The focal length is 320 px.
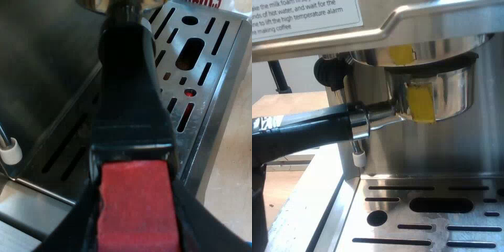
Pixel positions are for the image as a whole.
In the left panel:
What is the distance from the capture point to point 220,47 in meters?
0.330

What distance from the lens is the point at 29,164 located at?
0.763ft

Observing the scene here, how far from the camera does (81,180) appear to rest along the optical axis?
22.6 cm

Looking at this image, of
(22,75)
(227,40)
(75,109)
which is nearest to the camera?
(22,75)

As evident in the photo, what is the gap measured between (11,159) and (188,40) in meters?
0.225

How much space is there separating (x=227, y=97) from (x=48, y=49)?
0.162m

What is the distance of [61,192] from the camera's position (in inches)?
8.63

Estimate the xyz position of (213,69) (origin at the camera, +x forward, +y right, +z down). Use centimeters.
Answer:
(30.9, 8.3, -5.5)

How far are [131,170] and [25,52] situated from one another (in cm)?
13.8

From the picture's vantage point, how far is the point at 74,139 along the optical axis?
25.0 centimetres

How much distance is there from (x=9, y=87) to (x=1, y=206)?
0.083 metres

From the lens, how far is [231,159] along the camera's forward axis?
31.0cm

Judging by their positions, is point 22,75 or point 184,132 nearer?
point 22,75

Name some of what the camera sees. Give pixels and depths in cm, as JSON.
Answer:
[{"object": "slotted drip tray", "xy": [211, 63], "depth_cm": 31.4}, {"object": "coffee machine", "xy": [28, 63], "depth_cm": 20.3}, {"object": "handle", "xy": [130, 94], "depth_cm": 11.0}]

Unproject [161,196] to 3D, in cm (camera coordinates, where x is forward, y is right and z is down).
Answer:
(8.5, 0.9, 1.9)

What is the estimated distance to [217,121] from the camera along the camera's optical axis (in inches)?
10.68

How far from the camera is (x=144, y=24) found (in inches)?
5.80

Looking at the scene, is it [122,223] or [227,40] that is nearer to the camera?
[122,223]
